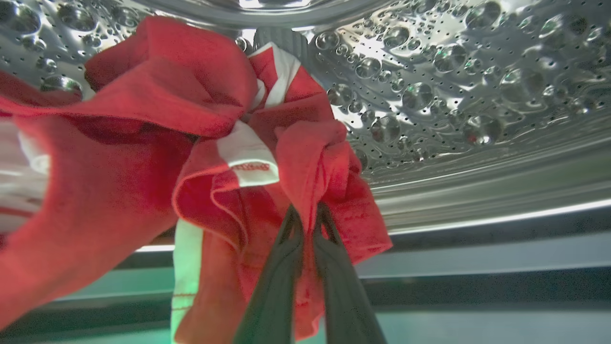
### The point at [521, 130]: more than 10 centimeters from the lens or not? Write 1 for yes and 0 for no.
1

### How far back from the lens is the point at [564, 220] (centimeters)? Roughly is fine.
About 19 centimeters.

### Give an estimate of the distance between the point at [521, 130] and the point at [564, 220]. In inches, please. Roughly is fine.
Straight line: 3 inches.

